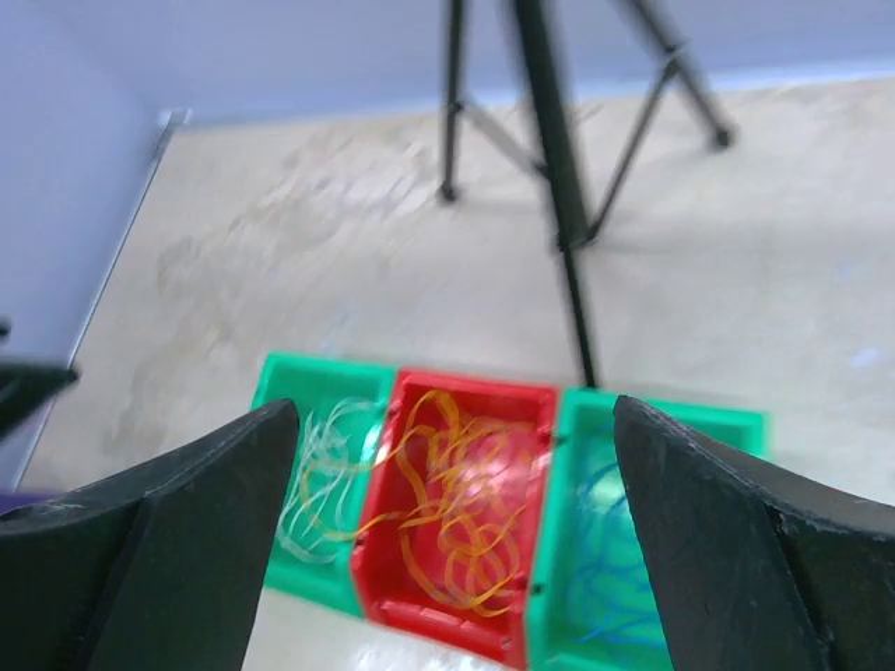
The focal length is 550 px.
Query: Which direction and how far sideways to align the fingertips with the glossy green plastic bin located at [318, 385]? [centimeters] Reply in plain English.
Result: The horizontal offset in the image from the tool tip to the glossy green plastic bin located at [318, 385] is 12cm to the left.
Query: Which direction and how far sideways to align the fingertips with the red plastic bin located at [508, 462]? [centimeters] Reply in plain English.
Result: The horizontal offset in the image from the tool tip to the red plastic bin located at [508, 462] is 4cm to the right.
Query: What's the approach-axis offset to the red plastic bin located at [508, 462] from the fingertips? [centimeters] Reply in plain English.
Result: In the gripper's forward direction, the gap from the tips to the red plastic bin located at [508, 462] measures 12cm.
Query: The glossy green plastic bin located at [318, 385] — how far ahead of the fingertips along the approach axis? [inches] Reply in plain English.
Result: Projected onto the approach axis, the distance from the fingertips to the glossy green plastic bin located at [318, 385] comes to 8in.
